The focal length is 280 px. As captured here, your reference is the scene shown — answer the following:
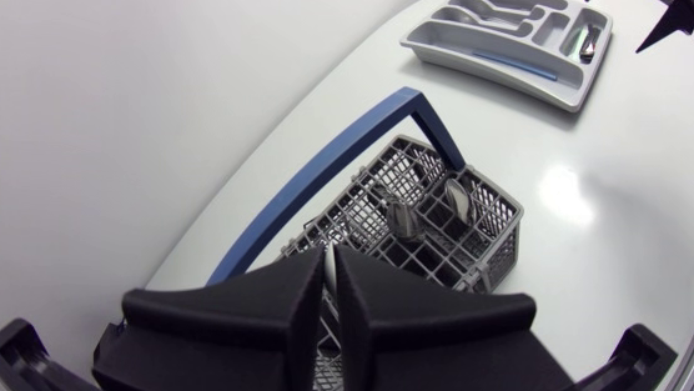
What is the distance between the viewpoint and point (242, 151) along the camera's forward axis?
0.69 metres

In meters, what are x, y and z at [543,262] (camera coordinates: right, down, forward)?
(0.205, 0.073, 0.238)

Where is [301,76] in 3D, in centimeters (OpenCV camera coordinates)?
(-11.5, -30.4, 67.4)

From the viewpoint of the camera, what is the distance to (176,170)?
23.93 inches

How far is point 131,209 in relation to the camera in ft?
1.89

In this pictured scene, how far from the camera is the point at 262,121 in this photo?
677mm

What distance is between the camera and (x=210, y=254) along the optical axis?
0.56 metres

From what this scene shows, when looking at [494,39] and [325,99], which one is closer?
[494,39]

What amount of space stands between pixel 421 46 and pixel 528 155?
274 mm

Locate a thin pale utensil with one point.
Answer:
[330, 261]

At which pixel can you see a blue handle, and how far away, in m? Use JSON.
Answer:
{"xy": [330, 163], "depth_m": 0.150}

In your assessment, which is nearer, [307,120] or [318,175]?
[318,175]

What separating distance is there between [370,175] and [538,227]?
7.76 inches

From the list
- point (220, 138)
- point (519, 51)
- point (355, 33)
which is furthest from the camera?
point (355, 33)

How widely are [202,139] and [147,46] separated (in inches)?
10.45

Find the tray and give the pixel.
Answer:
[509, 31]

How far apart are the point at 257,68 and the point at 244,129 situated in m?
0.16

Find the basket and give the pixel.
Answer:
(466, 230)

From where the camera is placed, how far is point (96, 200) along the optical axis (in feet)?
1.66

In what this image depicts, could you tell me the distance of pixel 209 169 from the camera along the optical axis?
656 mm

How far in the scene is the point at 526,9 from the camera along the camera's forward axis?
1.348 ft
